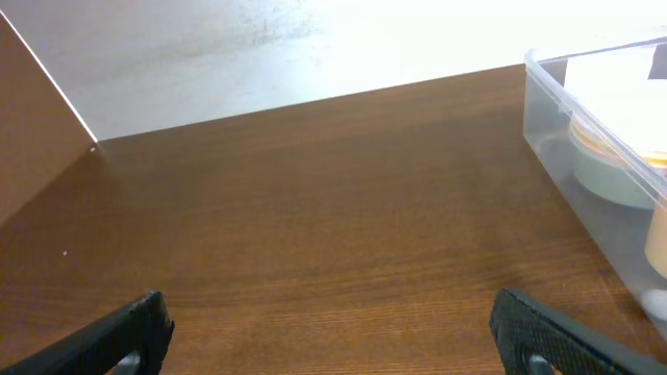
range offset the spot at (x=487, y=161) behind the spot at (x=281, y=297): 0.09 m
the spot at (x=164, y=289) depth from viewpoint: 0.33 m
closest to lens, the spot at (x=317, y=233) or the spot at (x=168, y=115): The spot at (x=317, y=233)
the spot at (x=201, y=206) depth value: 0.42 m
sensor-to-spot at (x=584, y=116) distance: 0.25 m
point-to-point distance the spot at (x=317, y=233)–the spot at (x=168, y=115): 0.46 m
